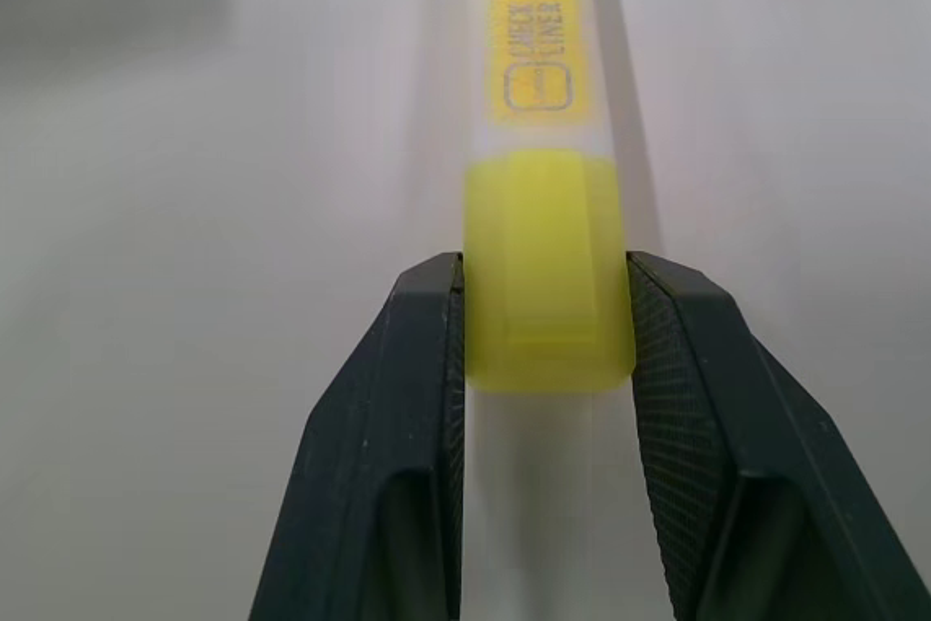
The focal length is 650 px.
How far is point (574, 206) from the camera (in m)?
0.09
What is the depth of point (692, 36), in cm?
14.9
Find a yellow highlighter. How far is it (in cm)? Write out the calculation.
Location: (535, 116)
Edge pixels: (475, 146), (613, 143)
Size in pixels = sqrt((613 - 475)**2 + (146 - 143)**2) = 138 px
Real size ~ 2.2 cm
Depth = focal length * real size / size in pixels = 650 * 2.2 / 138 = 10.4 cm
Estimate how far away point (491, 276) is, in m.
0.09
